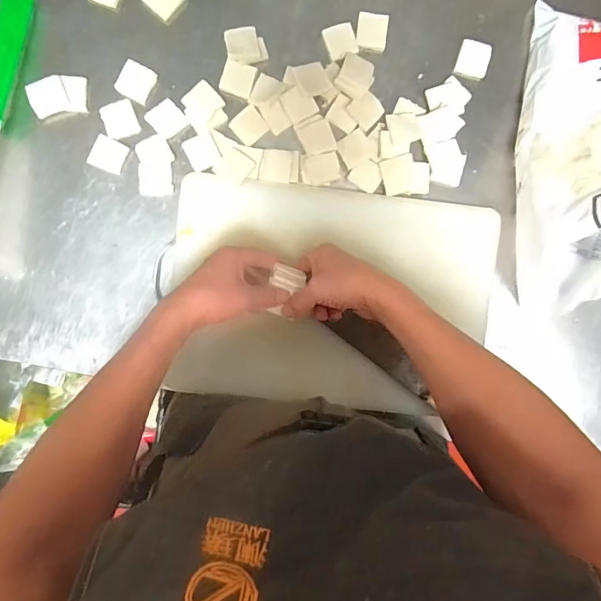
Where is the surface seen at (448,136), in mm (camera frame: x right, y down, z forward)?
(201, -224, 622)

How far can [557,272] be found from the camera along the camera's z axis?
657 mm

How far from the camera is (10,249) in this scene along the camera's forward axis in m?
0.631

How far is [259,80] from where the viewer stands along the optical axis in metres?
0.617

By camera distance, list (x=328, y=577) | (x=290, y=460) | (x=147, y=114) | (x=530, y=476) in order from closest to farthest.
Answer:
(x=328, y=577), (x=290, y=460), (x=530, y=476), (x=147, y=114)

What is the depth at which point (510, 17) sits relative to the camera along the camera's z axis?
63.6 cm

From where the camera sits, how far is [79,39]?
1.992ft

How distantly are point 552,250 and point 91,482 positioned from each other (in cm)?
63.6

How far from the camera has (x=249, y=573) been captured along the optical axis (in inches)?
9.41

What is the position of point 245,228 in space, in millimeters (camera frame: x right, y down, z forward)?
(-73, -96, 605)

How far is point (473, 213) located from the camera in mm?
635

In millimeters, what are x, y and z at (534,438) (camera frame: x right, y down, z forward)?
(182, 107, 360)

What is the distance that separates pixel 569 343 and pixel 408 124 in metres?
0.385

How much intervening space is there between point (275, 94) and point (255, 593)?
0.572 metres

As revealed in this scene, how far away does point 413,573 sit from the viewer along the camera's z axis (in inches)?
9.20

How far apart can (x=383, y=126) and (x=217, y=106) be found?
22.6cm

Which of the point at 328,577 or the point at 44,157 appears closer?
the point at 328,577

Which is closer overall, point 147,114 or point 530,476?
point 530,476

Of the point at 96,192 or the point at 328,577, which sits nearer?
the point at 328,577

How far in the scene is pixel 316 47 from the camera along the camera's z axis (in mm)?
625

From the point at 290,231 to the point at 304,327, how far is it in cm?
13.6

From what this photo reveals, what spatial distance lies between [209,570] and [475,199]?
0.567 m

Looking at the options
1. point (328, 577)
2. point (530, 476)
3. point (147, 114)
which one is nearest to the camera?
point (328, 577)
